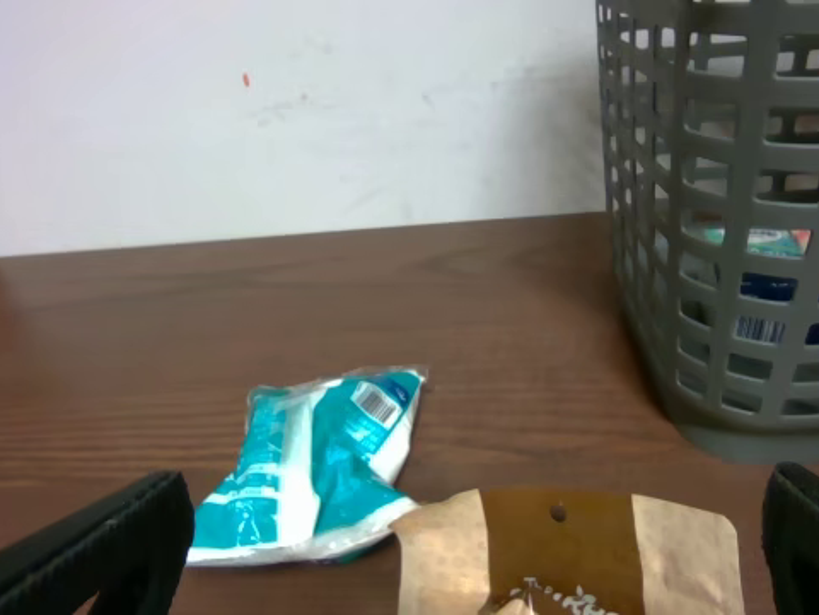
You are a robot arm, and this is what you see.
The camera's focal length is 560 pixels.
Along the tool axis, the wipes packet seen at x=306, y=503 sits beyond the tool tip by 122 millimeters.
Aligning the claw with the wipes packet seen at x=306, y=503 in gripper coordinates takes 68 millimeters left and 124 millimeters down.
